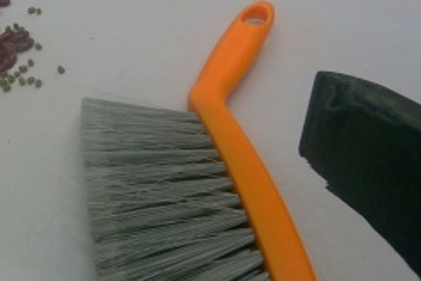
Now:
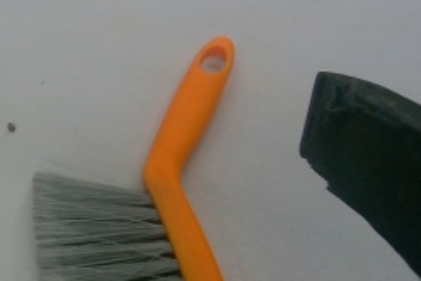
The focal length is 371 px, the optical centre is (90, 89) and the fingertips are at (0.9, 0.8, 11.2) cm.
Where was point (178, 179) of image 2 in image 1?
[224, 103]
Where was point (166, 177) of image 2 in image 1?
[212, 101]
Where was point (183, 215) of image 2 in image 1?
[230, 124]
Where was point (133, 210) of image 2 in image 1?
[180, 127]
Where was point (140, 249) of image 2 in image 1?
[187, 155]
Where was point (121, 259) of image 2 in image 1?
[168, 163]
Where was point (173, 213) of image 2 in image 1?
[219, 128]
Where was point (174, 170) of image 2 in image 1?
[220, 97]
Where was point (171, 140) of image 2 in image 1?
[216, 72]
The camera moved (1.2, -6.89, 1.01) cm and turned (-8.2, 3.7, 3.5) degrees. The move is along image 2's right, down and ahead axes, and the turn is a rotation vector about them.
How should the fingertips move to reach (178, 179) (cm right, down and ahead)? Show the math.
Match in image 1: (224, 103)
Lens distortion: small
Corrected for the turn = (224, 103) rotated by (8.2, -3.7, -3.5) degrees = (197, 43)
Parallax in y = 43 - 179 = -136 px
Pixels from centre = 43 - 89 = -46 px
Depth = (focal length * move down - pixels from centre * move ahead) / parallax = (371 * (-6.89) - (-46) * 1.01) / (-136) = (-2556.19 - (-46.46)) / (-136) = -2509.73 / (-136) = 18.5 cm
Right of the camera = (x - centre x) * depth / focal length = (178 - 90) * 18.5 / 371 = 4.4 cm
Down from the camera = (y - centre y) * depth / focal length = (179 - 89) * 18.5 / 371 = 4.5 cm
From the fingertips = (right, down, depth) - fingertips = (4.4, 4.5, 18.5) - (0.9, 0.8, 11.2) = (3.5, 3.7, 7.3) cm
Between the fingers? no
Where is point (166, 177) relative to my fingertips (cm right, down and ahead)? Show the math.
Match in image 1: (212, 101)
Lens distortion: small
Corrected for the turn = (212, 101) rotated by (8.2, -3.7, -3.5) degrees = (186, 41)
Parallax in y = 41 - 177 = -136 px
Pixels from centre = 41 - 89 = -48 px
Depth = (focal length * move down - pixels from centre * move ahead) / parallax = (371 * (-6.89) - (-48) * 1.01) / (-136) = (-2556.19 - (-48.48)) / (-136) = -2507.71 / (-136) = 18.4 cm
Right of the camera = (x - centre x) * depth / focal length = (166 - 90) * 18.4 / 371 = 3.8 cm
Down from the camera = (y - centre y) * depth / focal length = (177 - 89) * 18.4 / 371 = 4.4 cm
From the fingertips = (right, down, depth) - fingertips = (3.8, 4.4, 18.4) - (0.9, 0.8, 11.2) = (2.9, 3.6, 7.2) cm
Between the fingers? no
